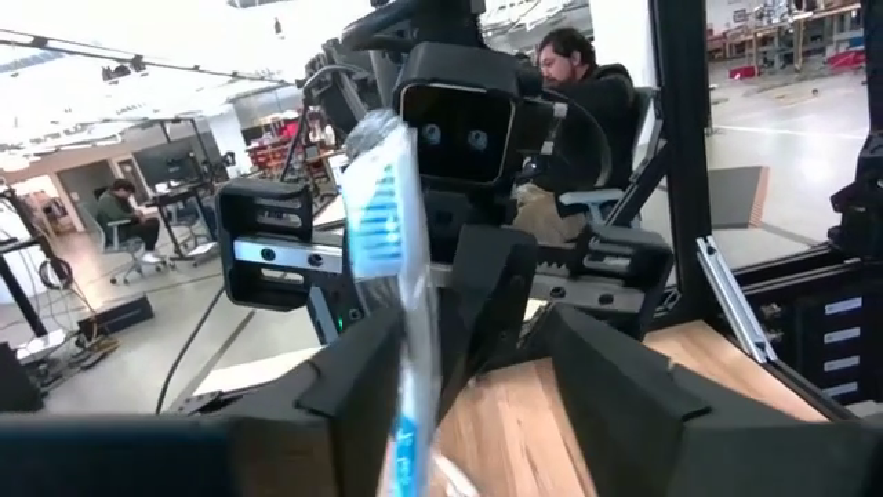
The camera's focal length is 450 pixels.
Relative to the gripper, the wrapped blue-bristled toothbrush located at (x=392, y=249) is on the left.
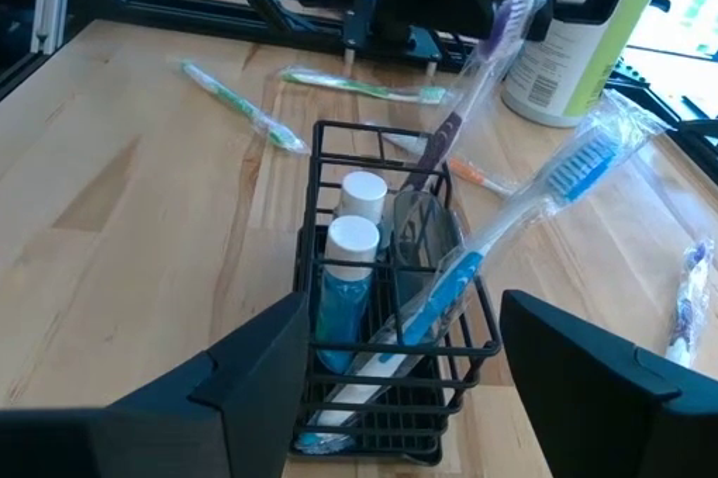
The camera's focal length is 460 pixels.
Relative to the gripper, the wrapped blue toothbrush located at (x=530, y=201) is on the right.
